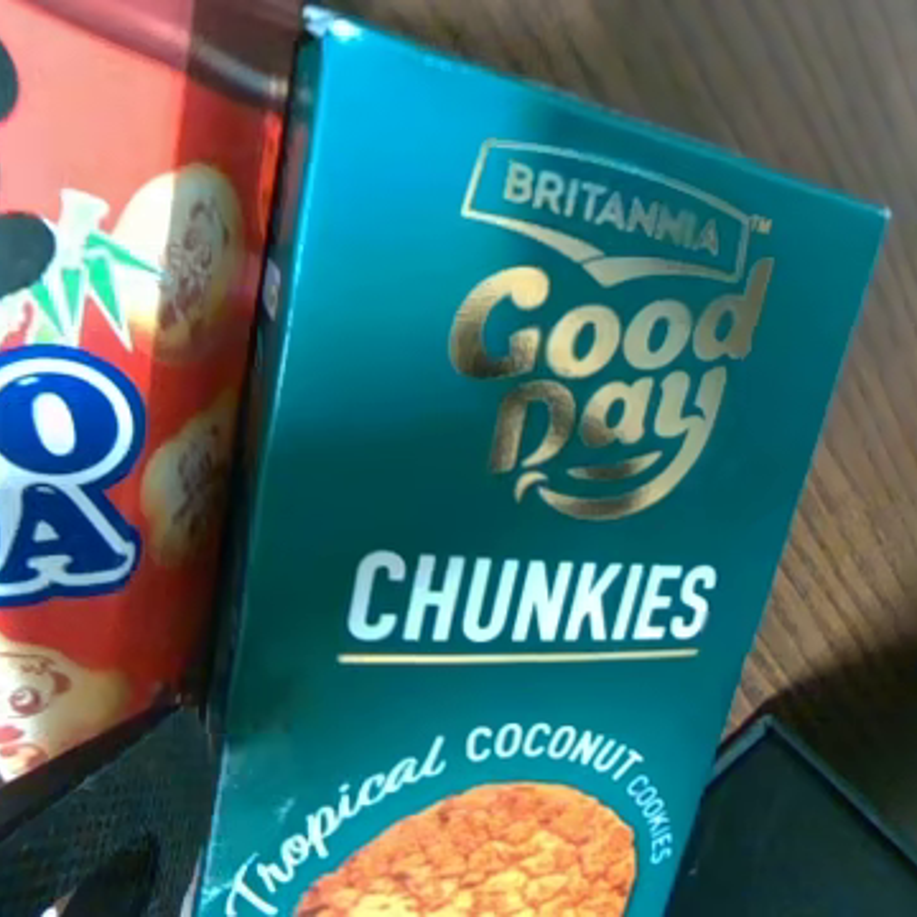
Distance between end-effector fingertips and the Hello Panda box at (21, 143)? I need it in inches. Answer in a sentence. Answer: Measured at the fingertips, my distance to the Hello Panda box at (21, 143) is 3.3in.
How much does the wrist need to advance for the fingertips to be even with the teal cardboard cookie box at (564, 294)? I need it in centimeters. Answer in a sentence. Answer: The teal cardboard cookie box at (564, 294) lies ahead of the gripper tips, along the gripper axis, by 2.9cm.
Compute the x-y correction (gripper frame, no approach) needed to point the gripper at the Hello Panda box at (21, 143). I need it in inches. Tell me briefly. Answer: It's 2.0in to the left and 2.6in up.
